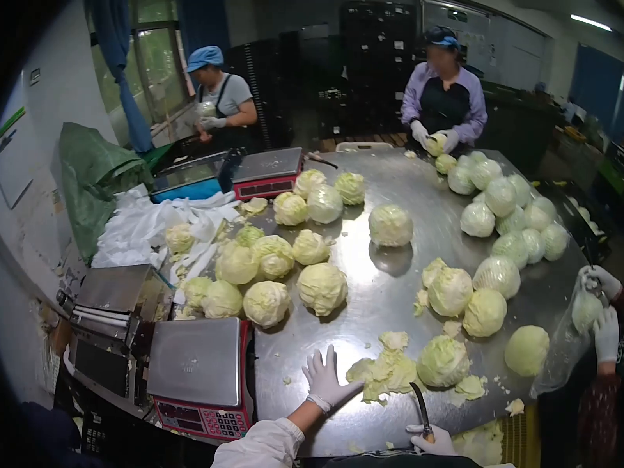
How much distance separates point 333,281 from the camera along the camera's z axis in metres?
0.59

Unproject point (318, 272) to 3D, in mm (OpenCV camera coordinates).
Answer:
(17, 98, 616)

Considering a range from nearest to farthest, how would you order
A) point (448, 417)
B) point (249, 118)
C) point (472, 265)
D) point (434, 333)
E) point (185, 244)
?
1. point (448, 417)
2. point (434, 333)
3. point (472, 265)
4. point (185, 244)
5. point (249, 118)

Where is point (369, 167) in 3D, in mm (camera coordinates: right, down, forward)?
(280, -330, 1133)

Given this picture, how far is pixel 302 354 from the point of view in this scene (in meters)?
0.58

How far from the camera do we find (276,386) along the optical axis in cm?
54.3

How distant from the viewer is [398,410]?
17.37 inches

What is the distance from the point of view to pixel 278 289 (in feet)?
2.04

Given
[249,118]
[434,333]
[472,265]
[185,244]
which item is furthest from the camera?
[249,118]

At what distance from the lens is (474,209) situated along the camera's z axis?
708 millimetres

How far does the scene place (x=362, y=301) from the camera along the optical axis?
65.8 centimetres

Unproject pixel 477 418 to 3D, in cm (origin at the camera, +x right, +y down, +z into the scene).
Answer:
(40.7, 49.1, 37.1)

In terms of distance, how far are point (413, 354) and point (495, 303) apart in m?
0.25

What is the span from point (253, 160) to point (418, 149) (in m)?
0.94

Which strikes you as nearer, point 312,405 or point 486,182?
point 312,405

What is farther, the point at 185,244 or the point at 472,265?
the point at 185,244

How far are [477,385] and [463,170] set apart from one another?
85.2 cm

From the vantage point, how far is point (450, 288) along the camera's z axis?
50.2 cm

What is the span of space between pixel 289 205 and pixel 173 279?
1.921 feet

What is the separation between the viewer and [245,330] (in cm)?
58.6

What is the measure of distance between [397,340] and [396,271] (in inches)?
9.11

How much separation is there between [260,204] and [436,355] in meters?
0.89
